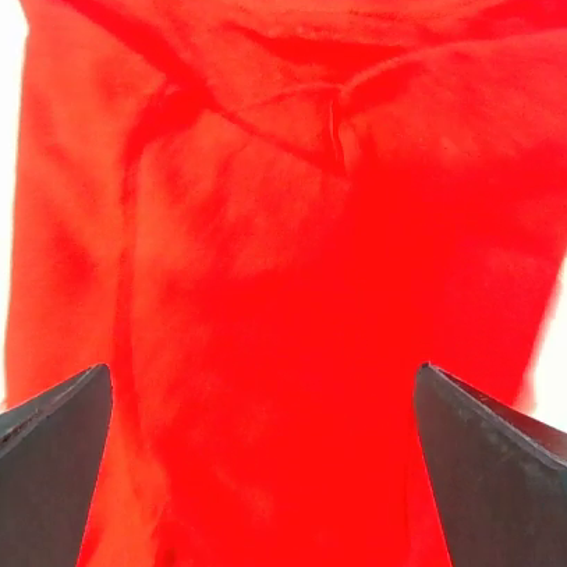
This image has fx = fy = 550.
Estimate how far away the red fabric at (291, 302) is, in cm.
24.1
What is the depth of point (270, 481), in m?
0.238
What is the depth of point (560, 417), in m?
0.215
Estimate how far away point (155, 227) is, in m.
0.242
